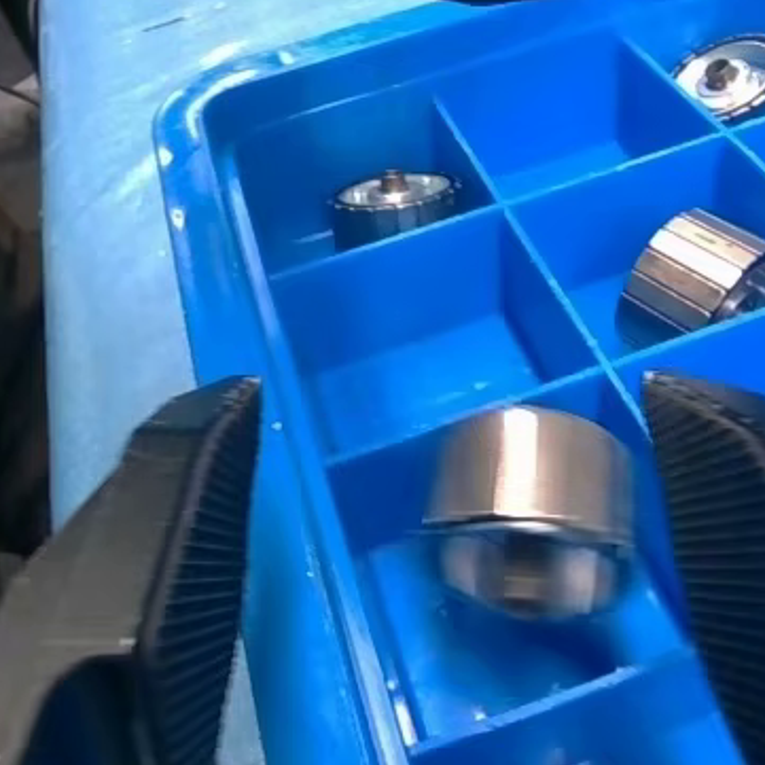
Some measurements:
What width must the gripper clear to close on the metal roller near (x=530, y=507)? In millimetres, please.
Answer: 33
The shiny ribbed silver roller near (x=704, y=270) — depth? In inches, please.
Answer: 6.8
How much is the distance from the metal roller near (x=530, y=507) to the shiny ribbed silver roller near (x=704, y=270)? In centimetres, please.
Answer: 7.1
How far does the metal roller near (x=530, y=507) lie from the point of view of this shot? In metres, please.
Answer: 0.133
